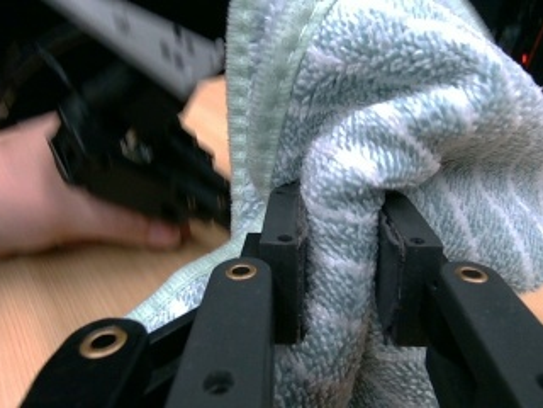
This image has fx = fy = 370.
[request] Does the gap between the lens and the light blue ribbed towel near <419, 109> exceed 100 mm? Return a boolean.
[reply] false
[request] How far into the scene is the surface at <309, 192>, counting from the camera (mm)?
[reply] I'd estimate 94 mm.
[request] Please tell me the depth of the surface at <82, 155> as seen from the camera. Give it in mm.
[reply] The camera is 185 mm from the surface at <82, 155>.
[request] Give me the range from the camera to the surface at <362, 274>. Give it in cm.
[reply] Approximately 8.8 cm.
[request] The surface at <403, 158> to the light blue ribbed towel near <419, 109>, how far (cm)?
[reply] It comes to 1.2 cm.
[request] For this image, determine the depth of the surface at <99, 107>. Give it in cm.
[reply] The surface at <99, 107> sits about 18.8 cm away.
